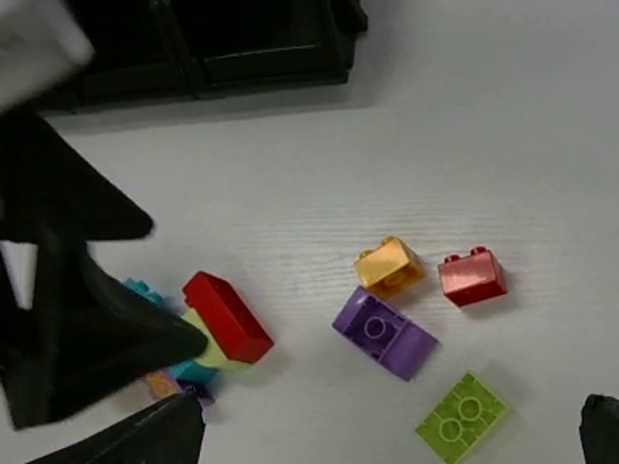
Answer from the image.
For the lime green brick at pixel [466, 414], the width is 3.1 centimeters.
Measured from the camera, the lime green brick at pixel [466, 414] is 35.5 centimeters away.
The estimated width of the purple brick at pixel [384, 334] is 3.1 centimeters.
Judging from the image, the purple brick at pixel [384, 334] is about 5.8 centimeters long.
